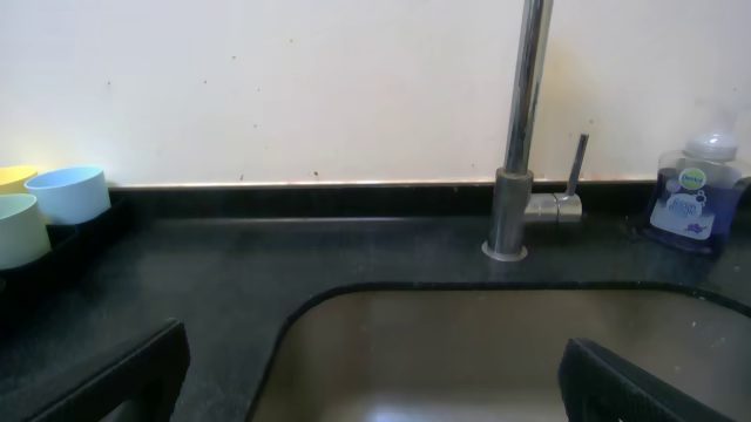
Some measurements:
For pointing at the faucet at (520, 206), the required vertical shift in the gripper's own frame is down.
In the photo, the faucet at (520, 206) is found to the right of the gripper.
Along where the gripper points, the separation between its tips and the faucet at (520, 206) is 28 cm.
